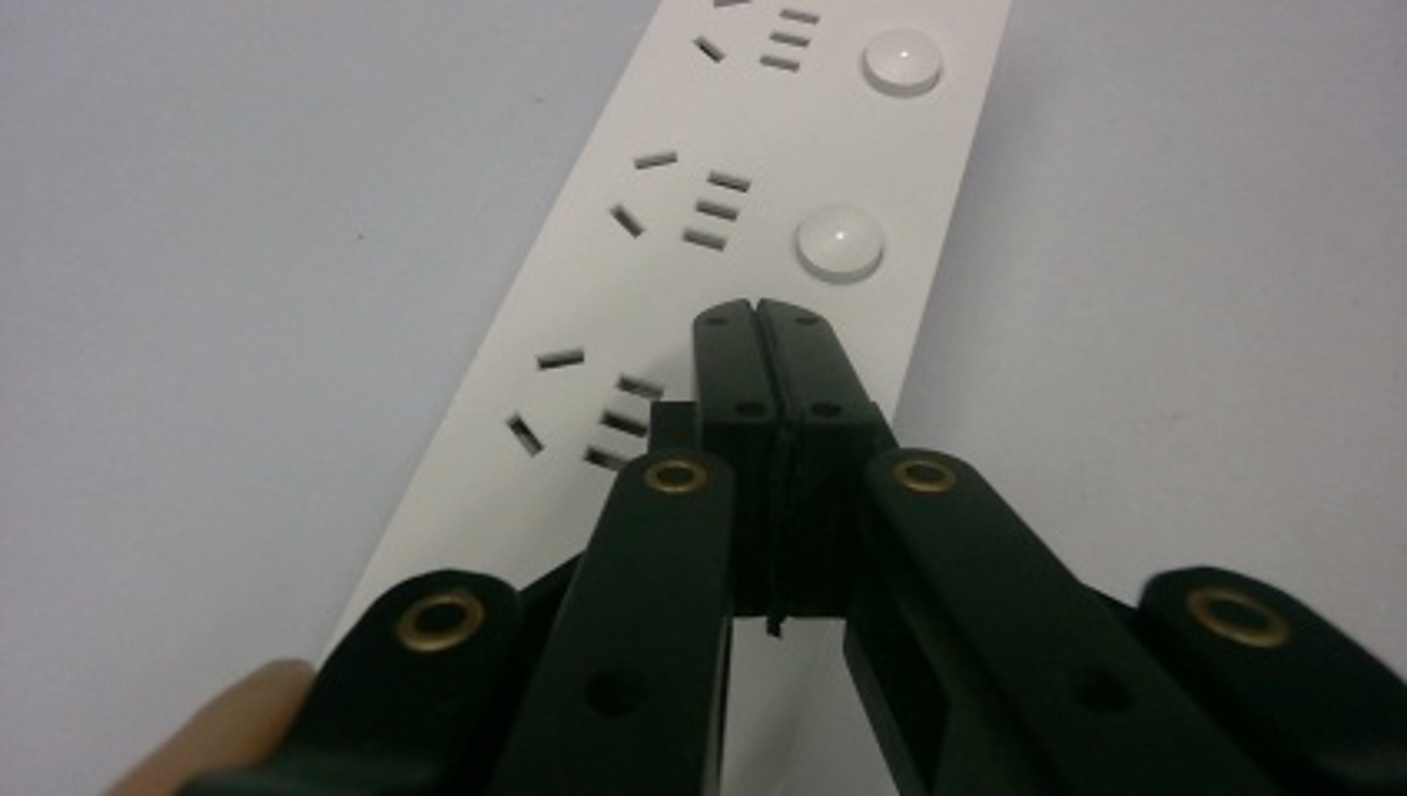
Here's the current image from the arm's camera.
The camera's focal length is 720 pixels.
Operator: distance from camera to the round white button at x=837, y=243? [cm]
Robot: 12.1 centimetres
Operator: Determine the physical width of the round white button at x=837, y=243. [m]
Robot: 0.014 metres
